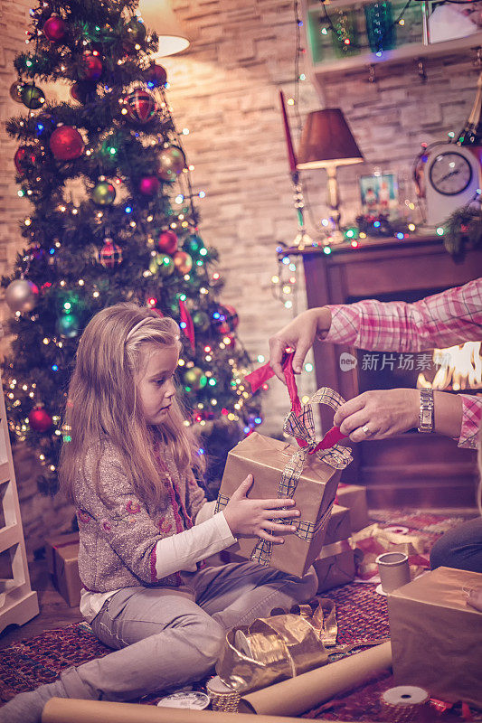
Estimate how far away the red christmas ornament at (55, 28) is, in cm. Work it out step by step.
Edges: (54, 14), (54, 41)
Physical size ≈ 11.0 cm
Size in pixels = 41 - 14 = 27 px
Focal length ≈ 700 px
Depth = focal length · physical size / size in pixels = 700 · 11.0 / 27 = 285.2 cm
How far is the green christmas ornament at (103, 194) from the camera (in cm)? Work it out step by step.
Edges: (104, 180), (104, 205)
Physical size ≈ 10.4 cm
Size in pixels = 205 - 180 = 25 px
Depth = focal length · physical size / size in pixels = 700 · 10.4 / 25 = 291.2 cm
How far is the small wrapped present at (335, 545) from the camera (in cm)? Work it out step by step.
Edges: (334, 504), (342, 586)
Physical size ≈ 29.3 cm
Size in pixels = √((342 - 334)² + (586 - 504)²) = 82 px
Depth = focal length · physical size / size in pixels = 700 · 29.3 / 82 = 250.1 cm
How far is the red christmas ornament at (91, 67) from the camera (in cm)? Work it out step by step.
Edges: (91, 53), (91, 81)
Physical size ≈ 11.2 cm
Size in pixels = 81 - 53 = 28 px
Depth = focal length · physical size / size in pixels = 700 · 11.2 / 28 = 280.0 cm
